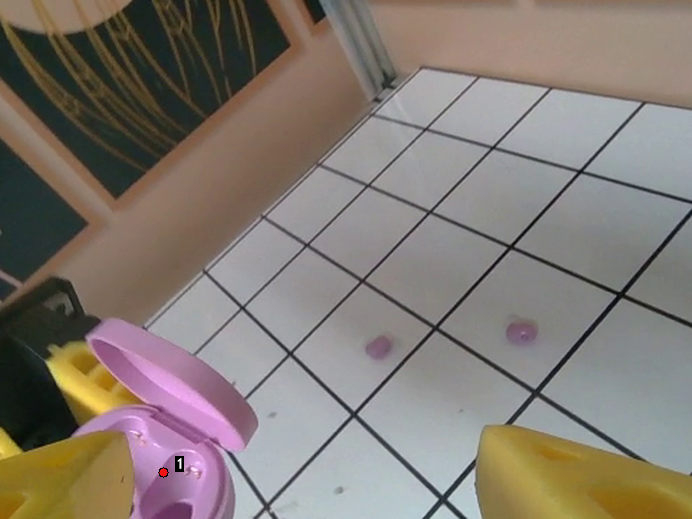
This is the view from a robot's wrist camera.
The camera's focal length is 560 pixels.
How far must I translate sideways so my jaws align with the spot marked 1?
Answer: left 39 millimetres
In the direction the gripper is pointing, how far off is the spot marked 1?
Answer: ~45 millimetres
